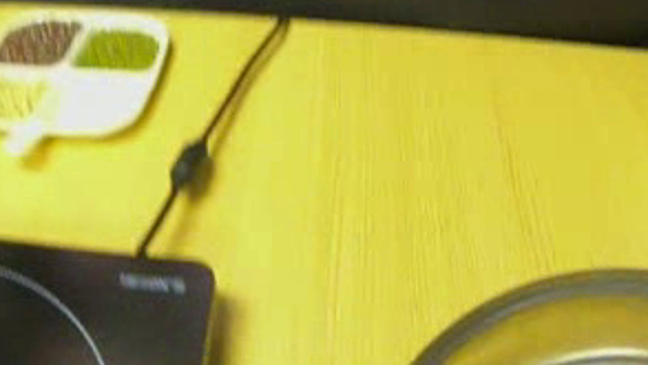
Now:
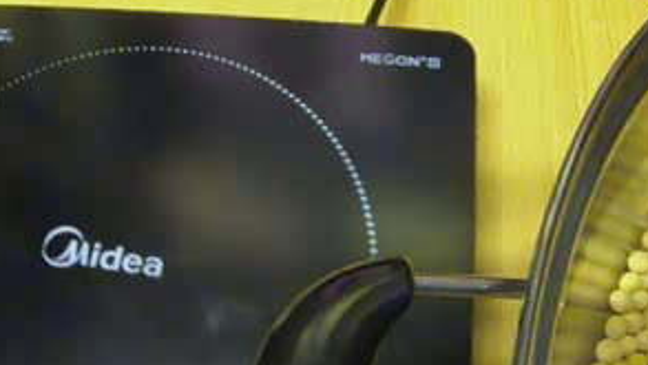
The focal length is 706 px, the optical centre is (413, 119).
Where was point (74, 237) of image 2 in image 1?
out of view
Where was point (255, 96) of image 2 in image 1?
[36, 307]
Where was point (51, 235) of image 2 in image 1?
out of view
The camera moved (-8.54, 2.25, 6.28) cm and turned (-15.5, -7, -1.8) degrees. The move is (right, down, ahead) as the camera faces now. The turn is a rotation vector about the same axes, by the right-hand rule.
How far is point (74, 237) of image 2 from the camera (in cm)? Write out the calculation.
In image 1: out of view, so can't triangulate
Depth ≈ 23.1 cm
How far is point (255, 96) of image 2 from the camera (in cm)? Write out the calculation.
In image 1: (36, 307)
Lens distortion: too large to triangulate
Depth ≈ 27.7 cm
